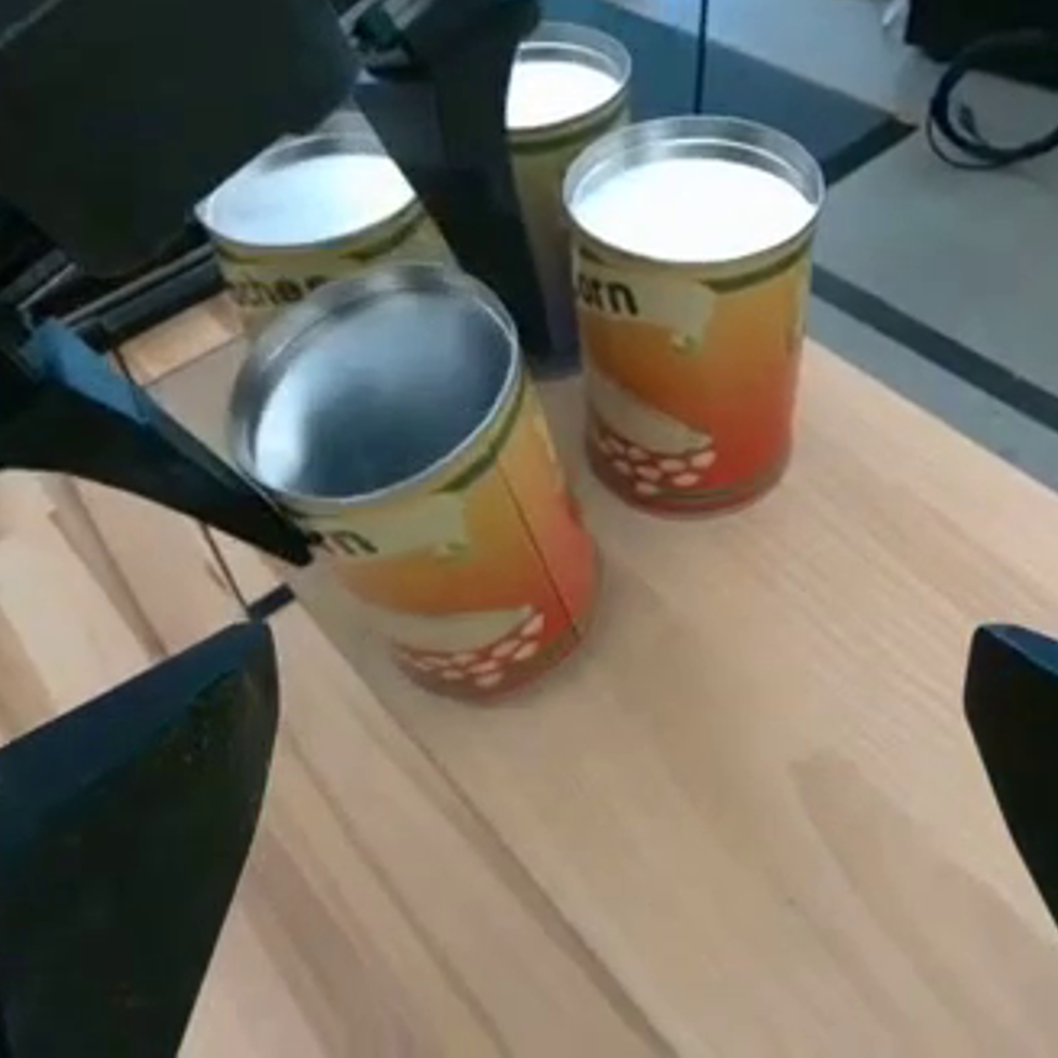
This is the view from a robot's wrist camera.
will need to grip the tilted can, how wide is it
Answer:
About 5.8 cm
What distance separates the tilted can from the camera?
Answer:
About 22.1 cm
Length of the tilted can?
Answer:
About 11.7 cm
